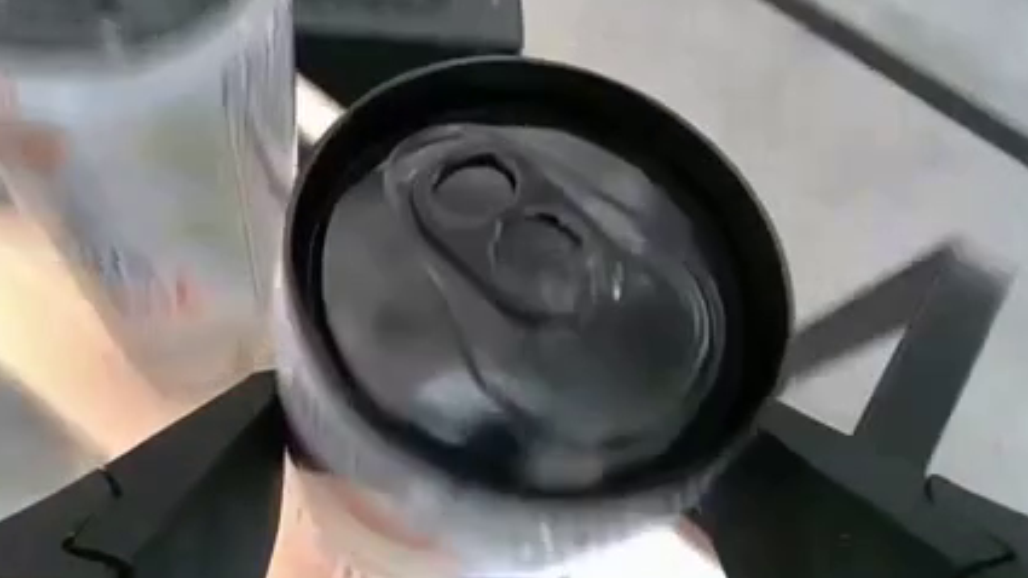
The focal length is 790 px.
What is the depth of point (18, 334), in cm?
24.5
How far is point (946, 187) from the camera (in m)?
1.519
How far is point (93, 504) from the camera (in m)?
0.068
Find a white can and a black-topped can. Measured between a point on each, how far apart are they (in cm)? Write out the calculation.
White can: pixel (136, 129), depth ≈ 11.3 cm
Black-topped can: pixel (535, 322), depth ≈ 8.4 cm
Difference across the image ≈ 5.9 cm
Depth difference = 11.3 - 8.4 = 2.9 cm
Distance = √(difference across the image² + depth difference²) = √(5.9² + 2.9²) = 6.6 cm
